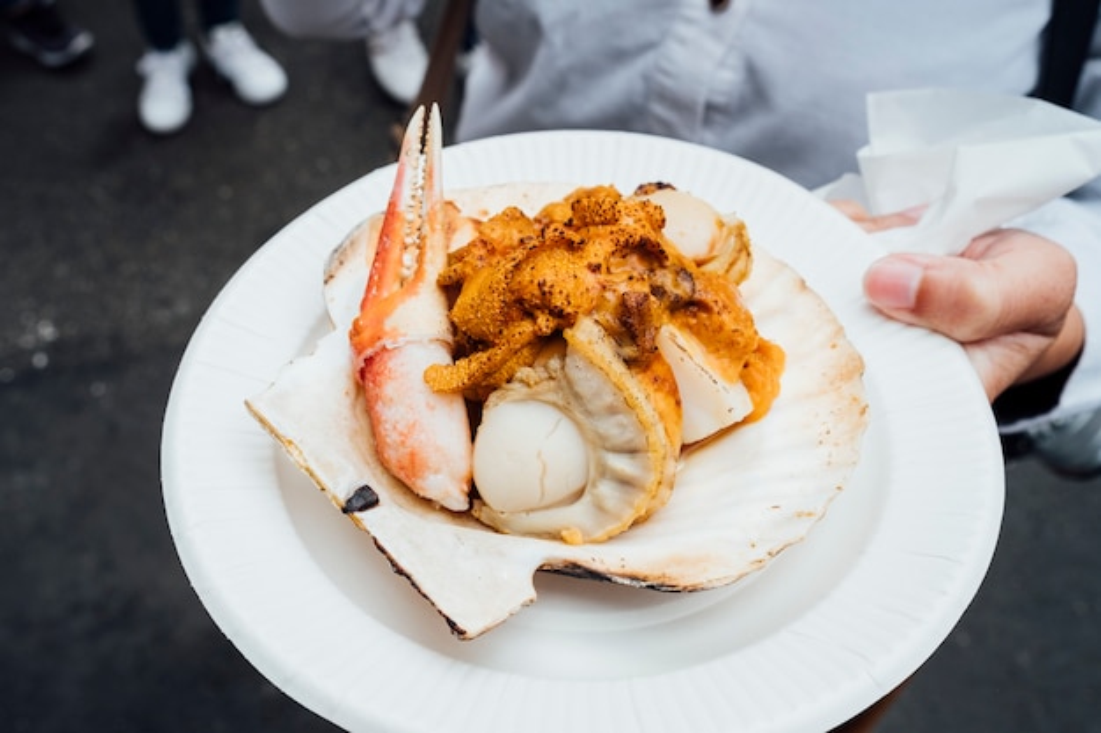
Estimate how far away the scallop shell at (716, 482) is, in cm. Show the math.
Edge pixels: (245, 404), (858, 459)
Actual span ~ 14.5 cm
Span in pixels = sqrt((858 - 245)**2 + (459 - 404)**2) = 615 px
Focal length ~ 1730 px
Depth = focal length * actual span / span in pixels = 1730 * 14.5 / 615 = 40.8 cm
